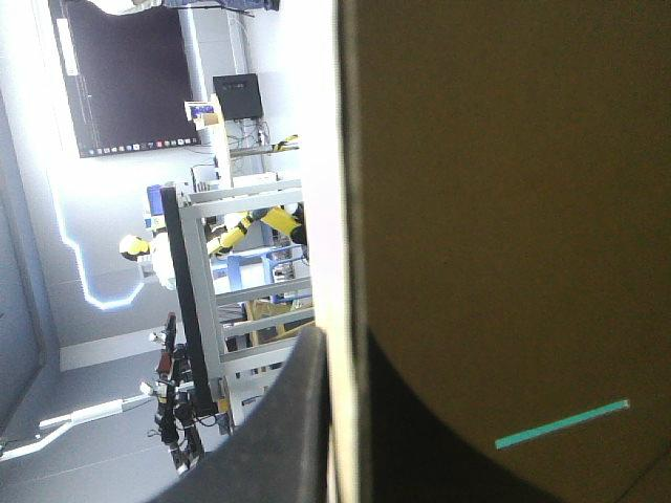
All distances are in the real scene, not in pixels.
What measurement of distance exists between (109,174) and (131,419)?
8.917 feet

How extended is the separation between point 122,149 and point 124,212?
73.4cm

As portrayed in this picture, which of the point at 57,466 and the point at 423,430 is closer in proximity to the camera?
the point at 423,430

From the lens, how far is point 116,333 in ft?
21.106

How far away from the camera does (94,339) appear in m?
6.372

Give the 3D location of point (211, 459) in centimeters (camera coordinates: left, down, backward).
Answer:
(1.6, 3.1, -6.8)

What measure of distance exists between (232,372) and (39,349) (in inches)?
183.24

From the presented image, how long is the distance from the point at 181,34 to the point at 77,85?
1272mm

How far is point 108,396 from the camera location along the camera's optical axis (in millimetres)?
5511

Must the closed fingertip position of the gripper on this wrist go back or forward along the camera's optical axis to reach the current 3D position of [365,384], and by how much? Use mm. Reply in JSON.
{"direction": "back", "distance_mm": 32}

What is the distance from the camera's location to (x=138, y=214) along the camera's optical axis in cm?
617.2

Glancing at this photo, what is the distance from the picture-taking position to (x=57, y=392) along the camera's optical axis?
18.345ft

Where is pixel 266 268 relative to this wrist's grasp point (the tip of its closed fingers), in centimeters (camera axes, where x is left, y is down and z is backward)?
(72.6, 45.4, -564.9)

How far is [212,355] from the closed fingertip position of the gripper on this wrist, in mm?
2315

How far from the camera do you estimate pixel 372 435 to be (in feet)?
0.242

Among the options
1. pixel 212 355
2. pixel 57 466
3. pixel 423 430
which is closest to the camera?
pixel 423 430

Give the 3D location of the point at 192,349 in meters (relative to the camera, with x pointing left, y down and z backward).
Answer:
(0.607, 0.542, -2.268)

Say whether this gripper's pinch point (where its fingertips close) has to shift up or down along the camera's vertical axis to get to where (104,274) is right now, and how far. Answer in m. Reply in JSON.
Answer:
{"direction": "down", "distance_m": 0.549}

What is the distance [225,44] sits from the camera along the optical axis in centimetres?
607.4

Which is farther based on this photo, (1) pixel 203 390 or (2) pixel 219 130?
(2) pixel 219 130

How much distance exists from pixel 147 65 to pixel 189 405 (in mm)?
4509

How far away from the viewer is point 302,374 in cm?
9.2

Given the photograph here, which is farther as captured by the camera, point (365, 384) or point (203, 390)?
point (203, 390)

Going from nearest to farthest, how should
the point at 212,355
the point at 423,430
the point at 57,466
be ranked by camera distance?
the point at 423,430
the point at 212,355
the point at 57,466

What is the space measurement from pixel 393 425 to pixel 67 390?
647.0 cm

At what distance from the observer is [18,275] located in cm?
570.5

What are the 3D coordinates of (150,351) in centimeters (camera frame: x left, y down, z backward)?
(218.5, 152.5, -628.6)
